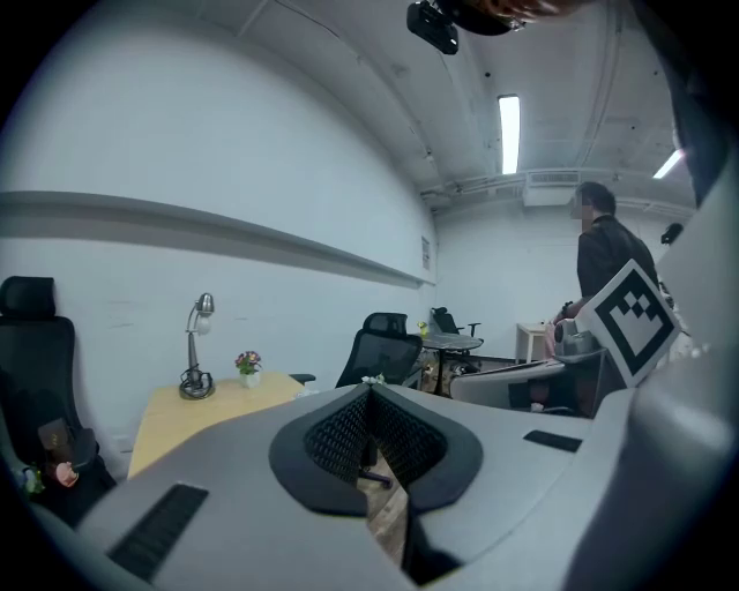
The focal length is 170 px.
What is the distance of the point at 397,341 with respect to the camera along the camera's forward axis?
1.09m

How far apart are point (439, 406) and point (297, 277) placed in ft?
4.05

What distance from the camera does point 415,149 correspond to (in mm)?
1955

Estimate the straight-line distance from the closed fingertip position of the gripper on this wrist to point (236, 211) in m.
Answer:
1.01

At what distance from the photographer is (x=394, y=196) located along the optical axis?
2093 mm

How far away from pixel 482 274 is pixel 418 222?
1.62 meters

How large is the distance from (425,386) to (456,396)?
2366 millimetres

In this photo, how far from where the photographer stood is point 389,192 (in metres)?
1.99

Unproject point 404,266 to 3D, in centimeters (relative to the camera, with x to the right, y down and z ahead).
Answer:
(47.5, -40.1, 223.8)

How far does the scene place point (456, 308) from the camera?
327.2cm

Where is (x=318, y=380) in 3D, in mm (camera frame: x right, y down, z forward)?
(-402, 672, 1286)

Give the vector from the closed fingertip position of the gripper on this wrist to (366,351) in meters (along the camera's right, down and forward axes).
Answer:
(-0.021, 0.332, 1.074)

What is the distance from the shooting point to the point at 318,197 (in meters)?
1.12

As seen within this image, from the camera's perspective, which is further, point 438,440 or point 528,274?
point 528,274

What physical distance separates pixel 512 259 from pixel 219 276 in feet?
13.38

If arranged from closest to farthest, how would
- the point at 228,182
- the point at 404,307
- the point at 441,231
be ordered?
the point at 228,182
the point at 404,307
the point at 441,231

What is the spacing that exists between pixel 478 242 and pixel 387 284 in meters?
2.37

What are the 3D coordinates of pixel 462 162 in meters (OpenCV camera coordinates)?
(1.507, -2.163, 2.187)

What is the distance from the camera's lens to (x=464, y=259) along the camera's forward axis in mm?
3223

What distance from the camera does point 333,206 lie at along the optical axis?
4.090ft

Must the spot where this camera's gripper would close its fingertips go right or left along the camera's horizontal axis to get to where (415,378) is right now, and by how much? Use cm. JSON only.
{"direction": "right", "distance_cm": 42.1}

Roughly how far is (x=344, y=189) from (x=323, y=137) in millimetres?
489

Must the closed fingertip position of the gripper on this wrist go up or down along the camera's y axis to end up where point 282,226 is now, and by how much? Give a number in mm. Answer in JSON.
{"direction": "up", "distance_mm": 463}

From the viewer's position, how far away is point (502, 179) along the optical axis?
2.27m

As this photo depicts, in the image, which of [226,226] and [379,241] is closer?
[226,226]

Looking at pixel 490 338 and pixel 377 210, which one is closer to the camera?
pixel 377 210

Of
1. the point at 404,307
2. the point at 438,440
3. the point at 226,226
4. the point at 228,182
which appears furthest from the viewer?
the point at 404,307
